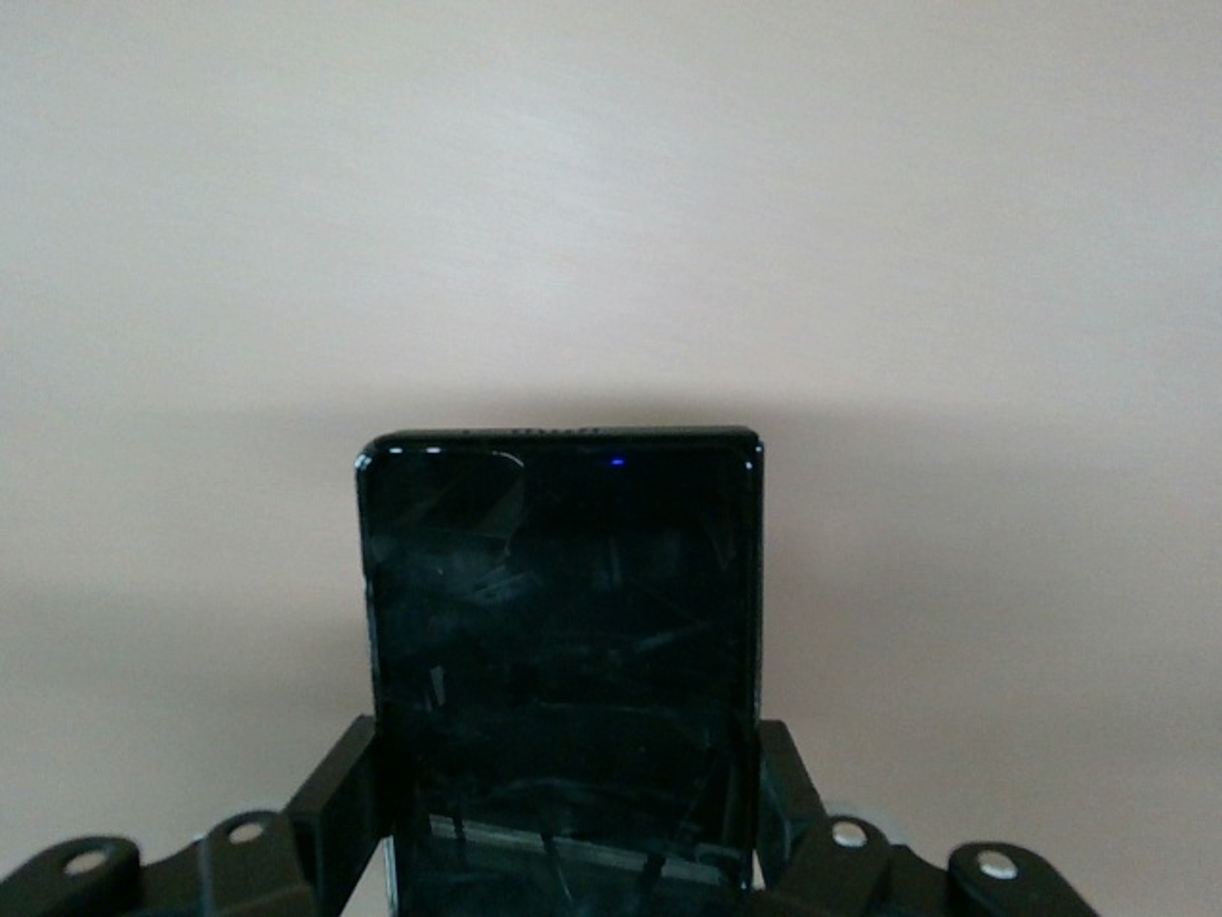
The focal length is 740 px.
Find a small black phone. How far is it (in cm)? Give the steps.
Location: (562, 577)
Edge pixels: (375, 674), (759, 670)
Apparent size = √((759 − 375)² + (674 − 670)²) = 384 px
Actual size ≈ 7.0 cm
Distance = focal length × actual size / apparent size = 740 × 7.0 / 384 = 13.5 cm
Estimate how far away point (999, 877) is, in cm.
9.7
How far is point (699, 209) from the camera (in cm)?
21.5
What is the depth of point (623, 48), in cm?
20.5
